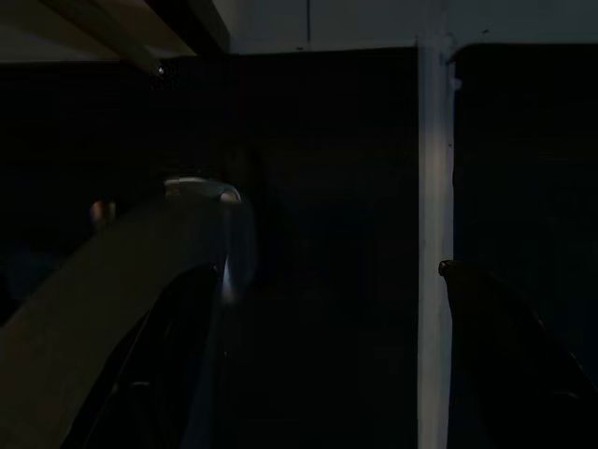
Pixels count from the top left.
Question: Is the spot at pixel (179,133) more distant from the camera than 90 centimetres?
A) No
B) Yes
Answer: A) No

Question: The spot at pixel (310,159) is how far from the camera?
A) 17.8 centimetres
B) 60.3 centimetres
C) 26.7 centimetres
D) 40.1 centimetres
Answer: B) 60.3 centimetres

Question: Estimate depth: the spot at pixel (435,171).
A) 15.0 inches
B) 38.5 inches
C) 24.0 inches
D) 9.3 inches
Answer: C) 24.0 inches

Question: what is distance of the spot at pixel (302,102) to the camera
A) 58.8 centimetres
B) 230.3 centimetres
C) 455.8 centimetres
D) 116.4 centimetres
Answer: A) 58.8 centimetres

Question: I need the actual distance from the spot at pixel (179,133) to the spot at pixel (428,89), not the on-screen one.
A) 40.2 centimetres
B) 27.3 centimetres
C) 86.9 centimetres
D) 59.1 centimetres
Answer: A) 40.2 centimetres

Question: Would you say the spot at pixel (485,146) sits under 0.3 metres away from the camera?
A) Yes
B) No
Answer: B) No

